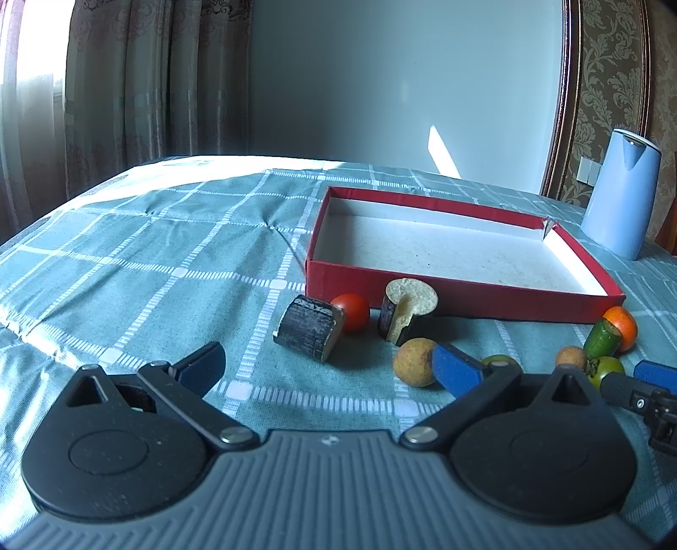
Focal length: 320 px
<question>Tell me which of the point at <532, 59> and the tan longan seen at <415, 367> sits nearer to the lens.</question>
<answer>The tan longan seen at <415, 367></answer>
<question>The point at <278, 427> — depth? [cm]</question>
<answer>13.6cm</answer>
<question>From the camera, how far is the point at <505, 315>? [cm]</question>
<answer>21.8cm</answer>
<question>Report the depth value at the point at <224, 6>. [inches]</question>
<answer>32.9in</answer>
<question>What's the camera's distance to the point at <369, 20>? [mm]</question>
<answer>884mm</answer>
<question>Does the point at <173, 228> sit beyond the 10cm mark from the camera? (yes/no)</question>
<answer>Yes</answer>
